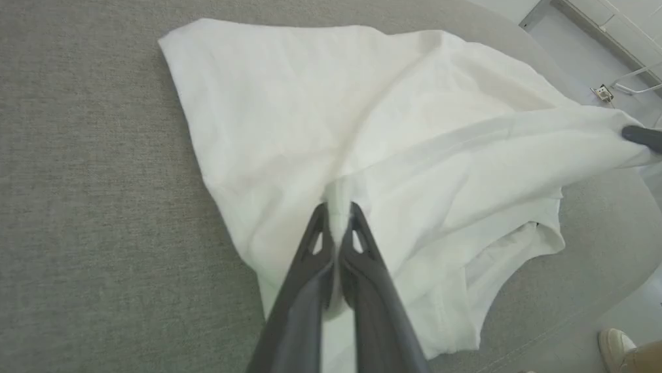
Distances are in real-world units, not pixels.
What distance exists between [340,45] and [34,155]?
216 mm

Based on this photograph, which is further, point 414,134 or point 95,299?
point 414,134

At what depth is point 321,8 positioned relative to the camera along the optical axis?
12.13 inches

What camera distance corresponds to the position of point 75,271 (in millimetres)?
134

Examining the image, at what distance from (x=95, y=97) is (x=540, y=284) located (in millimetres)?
337

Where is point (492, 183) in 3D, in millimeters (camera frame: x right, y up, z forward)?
(112, 2, 225)

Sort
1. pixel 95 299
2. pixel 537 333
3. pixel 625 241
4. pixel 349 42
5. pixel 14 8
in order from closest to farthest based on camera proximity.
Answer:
1. pixel 95 299
2. pixel 14 8
3. pixel 537 333
4. pixel 349 42
5. pixel 625 241

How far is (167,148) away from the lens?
0.17 m

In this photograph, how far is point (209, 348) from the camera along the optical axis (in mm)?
143

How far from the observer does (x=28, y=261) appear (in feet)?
0.42

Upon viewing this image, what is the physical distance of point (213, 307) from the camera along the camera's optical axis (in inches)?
5.94

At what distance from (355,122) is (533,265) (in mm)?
195

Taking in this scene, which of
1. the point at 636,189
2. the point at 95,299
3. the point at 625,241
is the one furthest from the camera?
the point at 636,189

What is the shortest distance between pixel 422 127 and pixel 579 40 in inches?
113.25

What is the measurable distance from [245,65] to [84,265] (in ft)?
0.48

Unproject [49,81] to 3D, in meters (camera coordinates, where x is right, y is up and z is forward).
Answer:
(-0.149, 0.056, 0.164)

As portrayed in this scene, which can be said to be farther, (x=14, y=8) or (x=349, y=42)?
(x=349, y=42)

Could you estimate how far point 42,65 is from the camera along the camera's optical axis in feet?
0.55

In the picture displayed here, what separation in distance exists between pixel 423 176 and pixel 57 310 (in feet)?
0.63

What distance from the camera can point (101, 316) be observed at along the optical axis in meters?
0.13

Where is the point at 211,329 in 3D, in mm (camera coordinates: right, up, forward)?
(-56, -66, 147)

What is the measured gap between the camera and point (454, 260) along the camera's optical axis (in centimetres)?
21.2
